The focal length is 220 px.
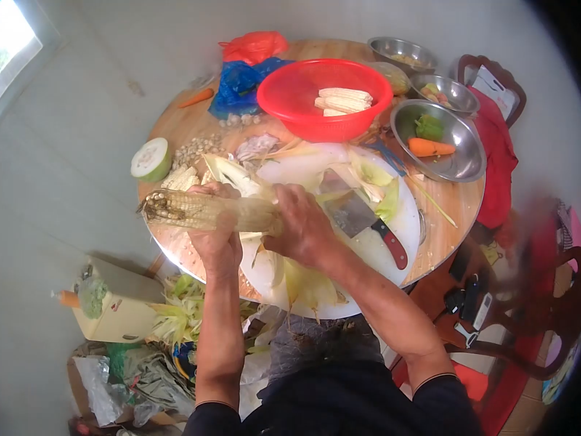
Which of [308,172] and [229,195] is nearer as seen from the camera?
[229,195]

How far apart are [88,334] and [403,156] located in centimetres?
136.6

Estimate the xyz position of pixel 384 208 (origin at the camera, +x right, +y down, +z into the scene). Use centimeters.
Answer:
(20.5, -2.0, 45.6)

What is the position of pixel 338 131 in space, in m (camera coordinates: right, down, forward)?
(0.121, -0.209, 0.509)

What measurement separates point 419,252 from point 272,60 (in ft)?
2.711

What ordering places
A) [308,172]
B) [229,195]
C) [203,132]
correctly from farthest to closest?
[203,132]
[308,172]
[229,195]

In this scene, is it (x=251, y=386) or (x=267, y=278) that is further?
(x=251, y=386)

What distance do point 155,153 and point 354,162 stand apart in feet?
1.889

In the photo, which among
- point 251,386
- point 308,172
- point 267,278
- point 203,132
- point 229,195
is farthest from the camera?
point 251,386

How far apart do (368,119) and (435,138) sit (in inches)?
9.09

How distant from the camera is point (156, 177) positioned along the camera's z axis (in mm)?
568

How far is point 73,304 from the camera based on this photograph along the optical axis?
54.9 cm

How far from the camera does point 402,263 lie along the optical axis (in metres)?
0.391

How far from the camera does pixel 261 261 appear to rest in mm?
470

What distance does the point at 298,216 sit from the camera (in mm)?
328

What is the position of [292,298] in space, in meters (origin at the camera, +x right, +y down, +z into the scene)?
(0.007, 0.154, 0.409)

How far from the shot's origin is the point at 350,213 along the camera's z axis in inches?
18.25

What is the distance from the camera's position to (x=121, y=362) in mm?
724

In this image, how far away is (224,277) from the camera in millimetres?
309

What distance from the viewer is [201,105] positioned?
2.601 ft

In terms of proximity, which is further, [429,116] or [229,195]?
[429,116]

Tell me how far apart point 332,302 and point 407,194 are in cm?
29.2

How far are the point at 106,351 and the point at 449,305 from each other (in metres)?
1.670
